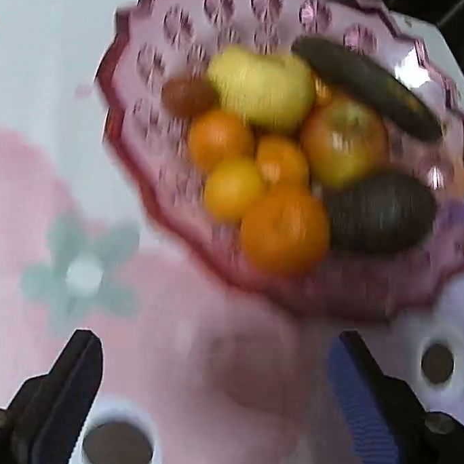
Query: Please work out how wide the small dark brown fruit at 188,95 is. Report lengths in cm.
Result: ~3.1 centimetres
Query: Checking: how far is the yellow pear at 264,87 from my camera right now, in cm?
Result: ~23.7 centimetres
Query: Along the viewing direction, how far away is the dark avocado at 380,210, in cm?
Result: ~22.2 centimetres
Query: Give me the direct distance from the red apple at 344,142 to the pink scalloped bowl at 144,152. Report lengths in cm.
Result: ~12.6 centimetres
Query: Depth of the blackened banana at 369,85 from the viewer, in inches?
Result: ~9.5 inches
